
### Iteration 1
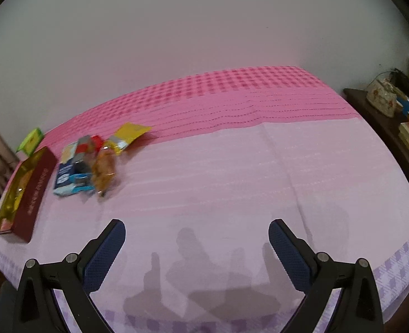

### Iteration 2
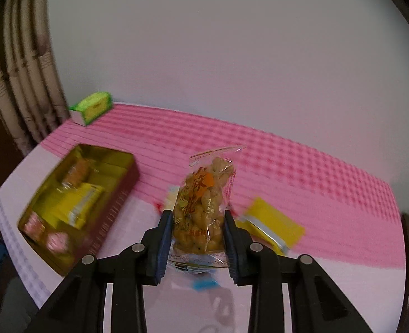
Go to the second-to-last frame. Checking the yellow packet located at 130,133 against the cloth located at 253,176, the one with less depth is the cloth.
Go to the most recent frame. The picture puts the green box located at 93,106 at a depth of 446 millimeters.

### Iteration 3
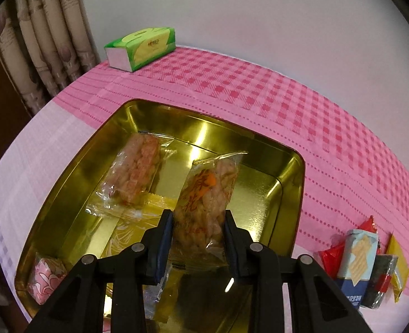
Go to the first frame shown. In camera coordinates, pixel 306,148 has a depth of 207 millimeters.

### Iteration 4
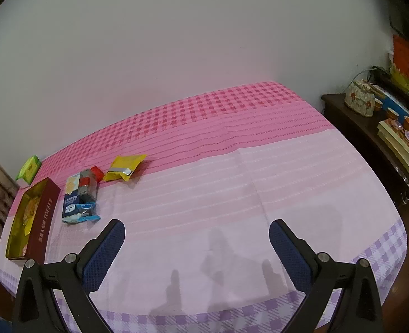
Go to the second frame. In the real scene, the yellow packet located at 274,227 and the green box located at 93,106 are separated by 584 millimeters, point to point.
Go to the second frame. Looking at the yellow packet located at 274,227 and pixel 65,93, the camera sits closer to the yellow packet located at 274,227.

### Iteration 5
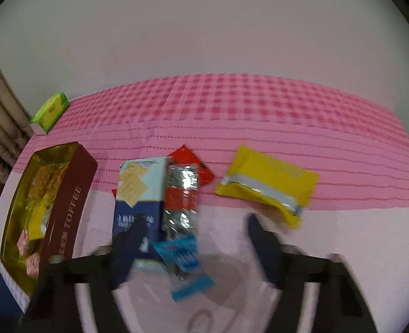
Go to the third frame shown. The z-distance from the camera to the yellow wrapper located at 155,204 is 137 millimeters.
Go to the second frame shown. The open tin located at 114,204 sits 236 millimeters from the camera.
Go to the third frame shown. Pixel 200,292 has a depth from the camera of 108 millimeters.
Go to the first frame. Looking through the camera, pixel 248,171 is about 200 millimeters away.
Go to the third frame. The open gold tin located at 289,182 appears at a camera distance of 132 millimeters.
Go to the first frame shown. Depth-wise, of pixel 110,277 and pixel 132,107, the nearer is pixel 110,277.
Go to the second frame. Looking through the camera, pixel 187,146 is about 376 millimeters away.
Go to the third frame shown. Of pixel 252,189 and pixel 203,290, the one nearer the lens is pixel 203,290.
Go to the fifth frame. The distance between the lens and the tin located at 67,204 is 163 millimeters.
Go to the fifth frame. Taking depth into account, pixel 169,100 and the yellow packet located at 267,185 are 239 millimeters apart.
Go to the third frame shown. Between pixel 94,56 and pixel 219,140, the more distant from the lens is pixel 94,56.
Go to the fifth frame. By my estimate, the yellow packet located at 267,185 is 161 millimeters from the camera.
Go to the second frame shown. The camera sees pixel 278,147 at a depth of 387 millimeters.
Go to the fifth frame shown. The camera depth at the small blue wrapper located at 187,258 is 130 millimeters.
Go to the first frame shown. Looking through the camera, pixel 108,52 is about 366 millimeters away.
